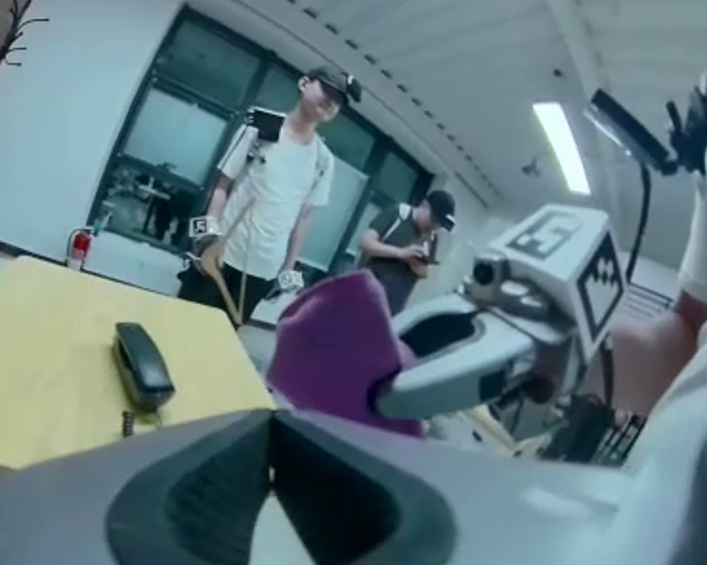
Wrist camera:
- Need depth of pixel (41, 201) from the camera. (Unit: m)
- 1.286 m
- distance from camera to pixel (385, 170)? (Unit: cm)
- 348.6 cm
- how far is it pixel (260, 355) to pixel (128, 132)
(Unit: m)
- 2.273 m
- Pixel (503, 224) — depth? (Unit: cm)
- 474.7 cm
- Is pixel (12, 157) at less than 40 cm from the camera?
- no
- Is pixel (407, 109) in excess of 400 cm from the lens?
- no
